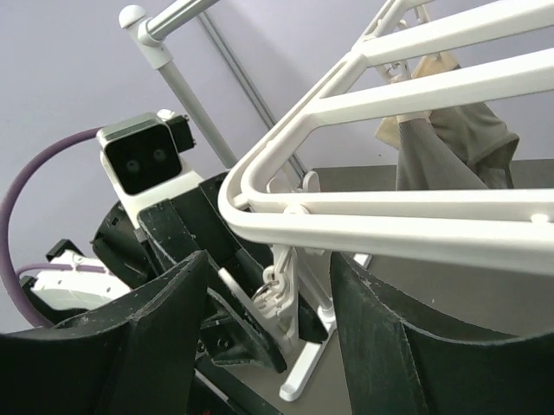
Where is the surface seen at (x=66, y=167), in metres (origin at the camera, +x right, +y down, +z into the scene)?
(-0.497, -0.102, 0.793)

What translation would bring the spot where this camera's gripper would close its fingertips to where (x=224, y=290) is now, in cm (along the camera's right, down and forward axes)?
(-2.2, 1.8, 1.5)

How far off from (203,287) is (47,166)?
2.669ft

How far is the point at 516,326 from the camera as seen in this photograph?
517mm

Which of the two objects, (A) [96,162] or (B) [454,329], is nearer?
(B) [454,329]

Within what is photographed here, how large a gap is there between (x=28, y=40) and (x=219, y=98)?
48.3 cm

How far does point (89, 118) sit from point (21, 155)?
0.546 ft

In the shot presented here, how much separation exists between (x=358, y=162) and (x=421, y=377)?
1076 millimetres

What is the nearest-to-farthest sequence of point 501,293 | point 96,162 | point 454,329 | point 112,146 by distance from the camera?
point 454,329 → point 112,146 → point 501,293 → point 96,162

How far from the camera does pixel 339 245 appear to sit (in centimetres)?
13.4

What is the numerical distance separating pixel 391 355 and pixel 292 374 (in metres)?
0.627

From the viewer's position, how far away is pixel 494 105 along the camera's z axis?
71.4 centimetres

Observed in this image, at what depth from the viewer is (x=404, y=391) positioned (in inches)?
2.56

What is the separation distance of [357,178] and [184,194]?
89.2cm

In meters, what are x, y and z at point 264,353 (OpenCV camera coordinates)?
(-0.005, 0.061, 0.144)

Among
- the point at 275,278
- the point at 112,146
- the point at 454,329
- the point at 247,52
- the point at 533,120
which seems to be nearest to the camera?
the point at 454,329

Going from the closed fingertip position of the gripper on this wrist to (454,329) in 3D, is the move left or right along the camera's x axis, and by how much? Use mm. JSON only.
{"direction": "right", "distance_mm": 40}

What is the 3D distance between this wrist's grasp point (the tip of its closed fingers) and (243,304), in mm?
25

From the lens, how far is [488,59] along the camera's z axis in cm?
65.2

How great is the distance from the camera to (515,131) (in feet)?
2.397

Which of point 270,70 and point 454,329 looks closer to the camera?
point 454,329

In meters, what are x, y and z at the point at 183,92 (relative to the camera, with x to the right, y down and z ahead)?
(-0.107, -0.135, 0.387)

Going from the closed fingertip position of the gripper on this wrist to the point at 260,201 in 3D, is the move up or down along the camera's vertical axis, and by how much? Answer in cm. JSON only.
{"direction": "up", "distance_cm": 2.4}

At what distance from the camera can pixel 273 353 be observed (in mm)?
139

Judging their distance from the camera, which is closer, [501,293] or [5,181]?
[501,293]

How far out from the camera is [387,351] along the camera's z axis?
0.074m
